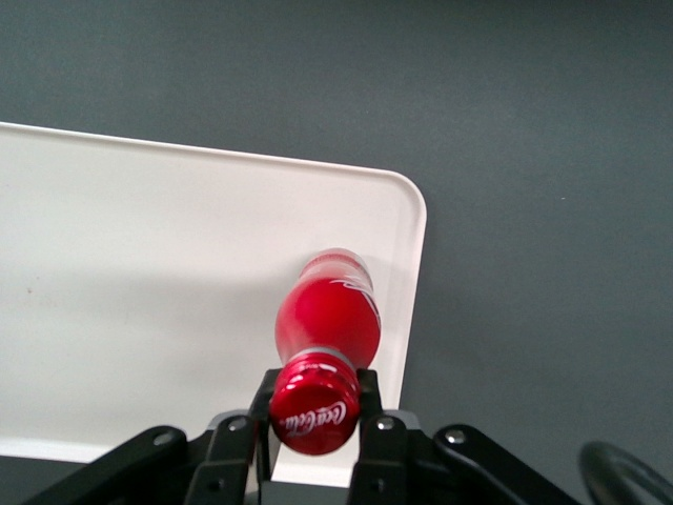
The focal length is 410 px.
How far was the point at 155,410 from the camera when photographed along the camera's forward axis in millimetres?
333

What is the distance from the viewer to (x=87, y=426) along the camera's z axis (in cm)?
33.3

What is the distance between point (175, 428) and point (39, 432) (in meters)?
0.319

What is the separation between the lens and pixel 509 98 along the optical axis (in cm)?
31.6

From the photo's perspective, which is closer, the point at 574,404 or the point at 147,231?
the point at 147,231

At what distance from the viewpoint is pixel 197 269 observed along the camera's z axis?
32.0 cm

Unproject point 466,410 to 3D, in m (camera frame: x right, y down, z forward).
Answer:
(0.108, 0.136, 0.347)

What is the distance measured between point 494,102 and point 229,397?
0.319 metres

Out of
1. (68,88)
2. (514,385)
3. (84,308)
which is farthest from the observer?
(514,385)

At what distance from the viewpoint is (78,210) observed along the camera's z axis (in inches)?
12.22

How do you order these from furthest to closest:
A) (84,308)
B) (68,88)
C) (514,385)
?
(514,385) > (84,308) > (68,88)

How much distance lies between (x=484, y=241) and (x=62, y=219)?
0.333 m

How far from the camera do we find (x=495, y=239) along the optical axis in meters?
0.329

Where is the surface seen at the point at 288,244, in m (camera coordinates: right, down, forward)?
(-0.042, -0.007, 0.321)

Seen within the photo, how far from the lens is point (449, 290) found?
333 millimetres

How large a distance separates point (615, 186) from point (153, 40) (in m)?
0.380

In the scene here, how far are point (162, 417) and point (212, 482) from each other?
0.299m

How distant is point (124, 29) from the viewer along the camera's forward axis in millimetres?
296

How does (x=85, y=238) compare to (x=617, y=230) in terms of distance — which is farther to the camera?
(x=617, y=230)

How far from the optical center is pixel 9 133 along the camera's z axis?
0.988 feet

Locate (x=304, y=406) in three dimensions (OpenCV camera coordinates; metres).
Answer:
(-0.011, 0.047, 0.125)

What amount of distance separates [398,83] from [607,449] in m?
0.365
